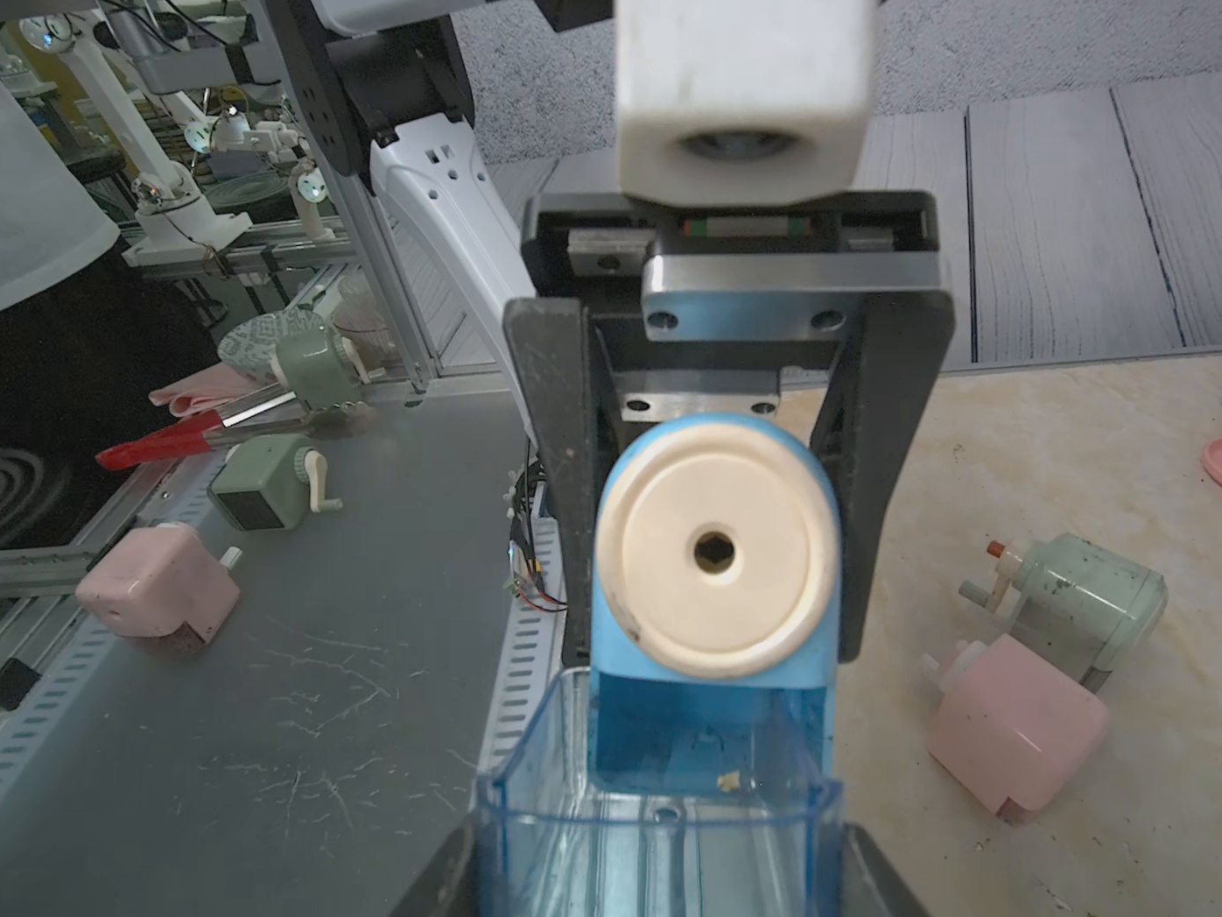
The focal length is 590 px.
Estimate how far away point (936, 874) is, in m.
0.321
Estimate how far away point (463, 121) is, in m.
0.348
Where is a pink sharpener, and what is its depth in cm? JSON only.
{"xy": [163, 593], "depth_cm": 43.0}
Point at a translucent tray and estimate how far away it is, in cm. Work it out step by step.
Pixel: (642, 896)
Edge pixels: (478, 832), (841, 832)
Span in the image = 841 - 478 = 363 px
Actual span: about 5.2 cm
Depth = focal length * actual span / span in the image = 590 * 5.2 / 363 = 8.5 cm
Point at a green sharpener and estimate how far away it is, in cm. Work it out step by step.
Pixel: (268, 487)
Edge pixels: (252, 439), (288, 528)
Span in the image = sqrt((288 - 252)^2 + (528 - 439)^2) = 96 px
Actual span: about 8.7 cm
Depth = focal length * actual span / span in the image = 590 * 8.7 / 96 = 53.5 cm
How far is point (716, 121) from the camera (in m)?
0.065
